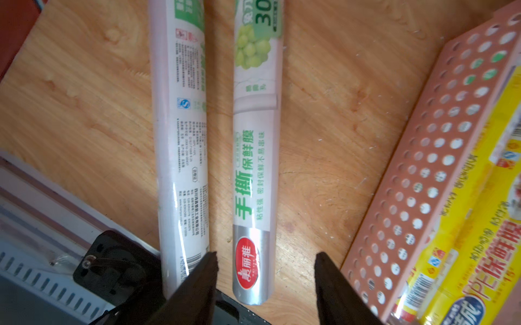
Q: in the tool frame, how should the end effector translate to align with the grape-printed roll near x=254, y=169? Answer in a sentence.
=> Move 0.3 inches to the left and 0.1 inches up to align with the grape-printed roll.
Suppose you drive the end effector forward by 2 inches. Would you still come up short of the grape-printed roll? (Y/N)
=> Y
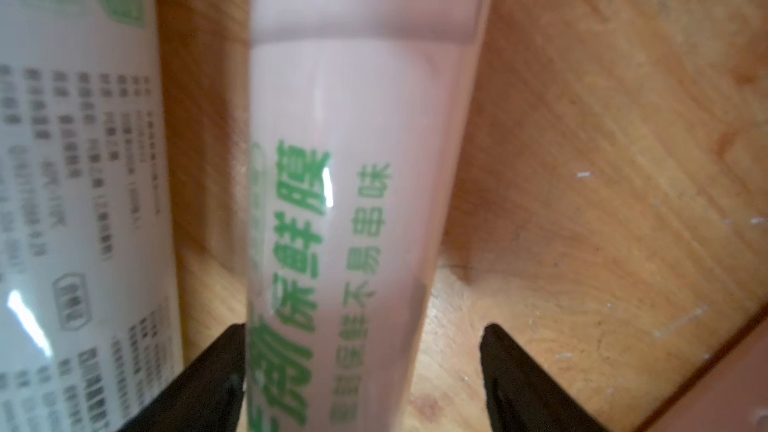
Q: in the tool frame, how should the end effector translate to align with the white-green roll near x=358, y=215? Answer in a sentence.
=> Move 0.0 inches to the left and 2.3 inches up to align with the white-green roll near x=358, y=215.
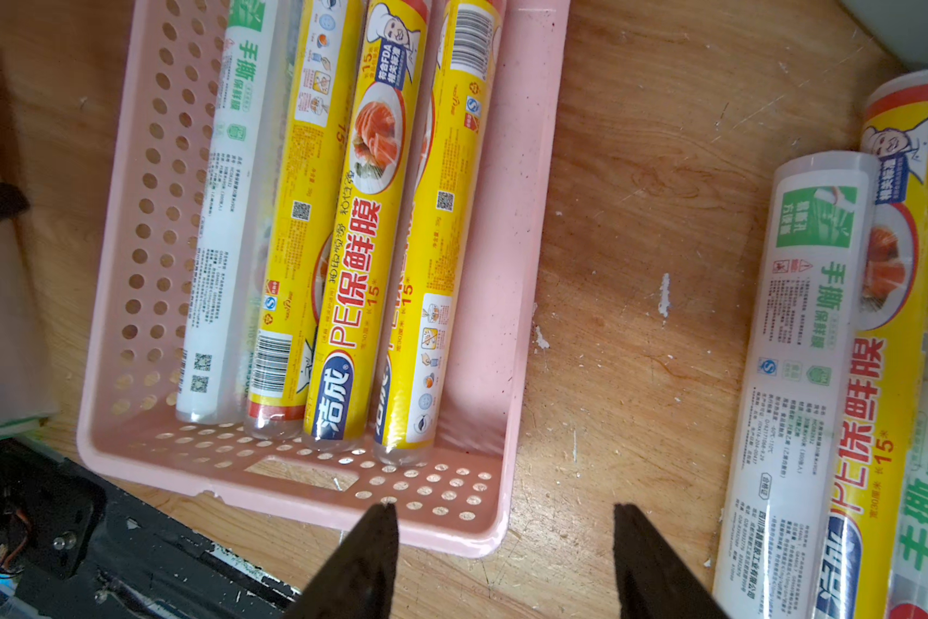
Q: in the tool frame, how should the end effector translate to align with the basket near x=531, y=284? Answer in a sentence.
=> Move 0.3 inches to the right and 0.8 inches up to align with the basket near x=531, y=284.
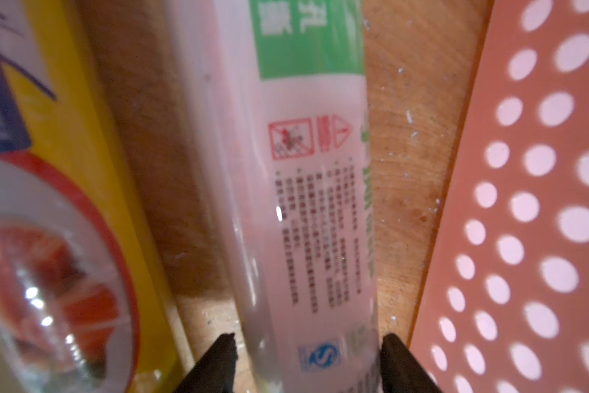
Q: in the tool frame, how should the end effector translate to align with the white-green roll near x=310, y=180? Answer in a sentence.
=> Move 0.1 inches to the right and 2.6 inches up to align with the white-green roll near x=310, y=180.
